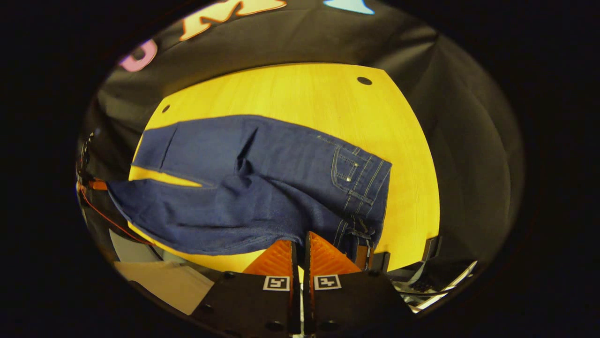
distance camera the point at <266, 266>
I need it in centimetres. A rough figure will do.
about 8 centimetres

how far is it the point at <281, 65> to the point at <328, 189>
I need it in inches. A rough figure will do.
about 23 inches

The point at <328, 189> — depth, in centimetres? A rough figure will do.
about 26 centimetres

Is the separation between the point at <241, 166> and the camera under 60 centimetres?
yes

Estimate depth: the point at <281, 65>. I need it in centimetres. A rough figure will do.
about 45 centimetres

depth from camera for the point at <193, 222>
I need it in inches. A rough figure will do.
about 9 inches

